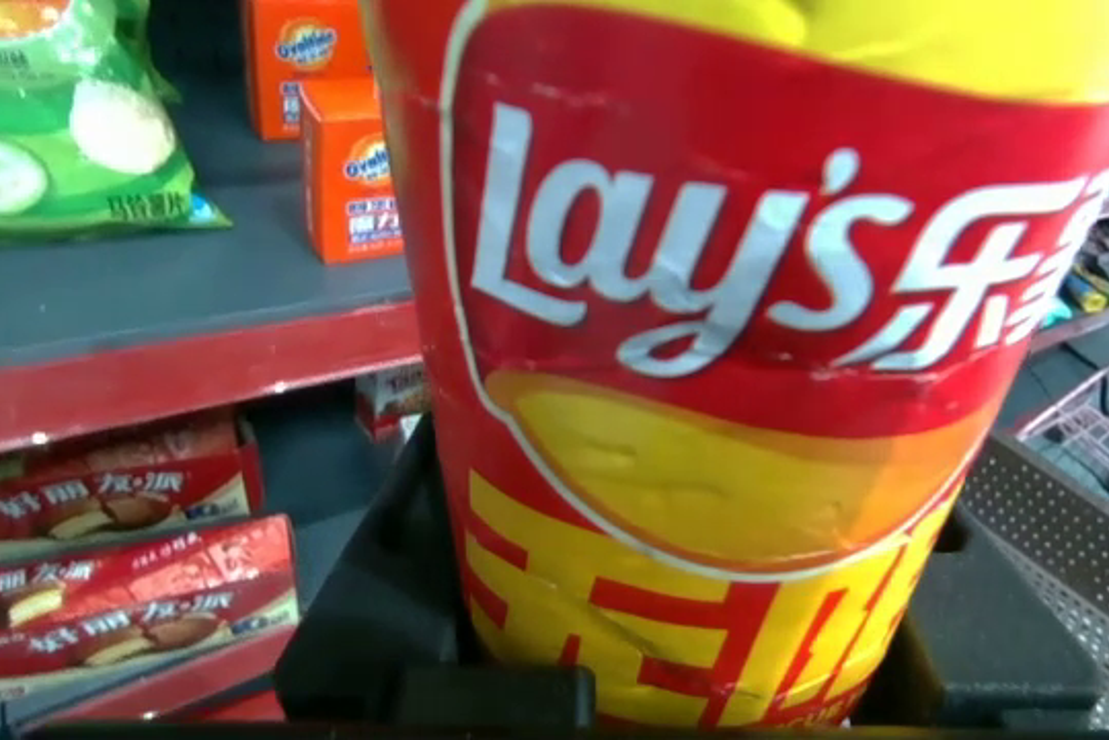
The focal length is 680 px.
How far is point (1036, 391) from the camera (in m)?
1.662
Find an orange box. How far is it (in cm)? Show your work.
Position in the image: (350, 202)
Endpoints: (330, 79), (359, 258)
Size in the image = sqrt((359 - 330)^2 + (258 - 79)^2) = 181 px
Actual size: about 10.3 cm
Distance = focal length * actual size / size in the image = 680 * 10.3 / 181 = 38.7 cm
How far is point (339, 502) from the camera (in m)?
0.743
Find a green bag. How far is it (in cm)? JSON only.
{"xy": [66, 163], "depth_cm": 34.5}
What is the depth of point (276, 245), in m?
0.415
